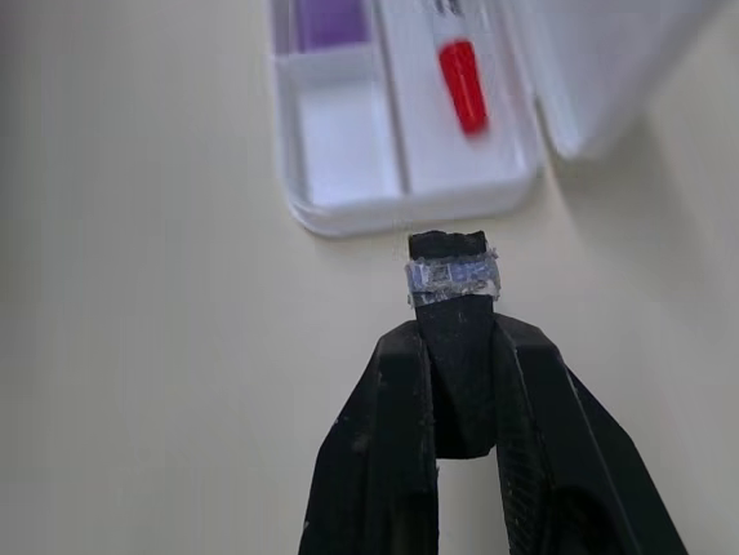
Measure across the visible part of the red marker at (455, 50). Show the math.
True size: about 1.2 cm
Opposite edges: (439, 55), (472, 46)
Size in the image = sqrt((472 - 439)^2 + (55 - 46)^2) = 34 px
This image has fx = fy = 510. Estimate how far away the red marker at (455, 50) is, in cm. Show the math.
Distance = focal length * true size / size in the image = 510 * 1.2 / 34 = 18.0 cm
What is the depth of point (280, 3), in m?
0.186
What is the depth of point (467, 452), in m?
0.083
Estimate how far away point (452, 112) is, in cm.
18.3
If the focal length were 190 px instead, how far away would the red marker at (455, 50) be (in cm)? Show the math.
Distance = focal length * true size / size in the image = 190 * 1.2 / 34 = 6.7 cm
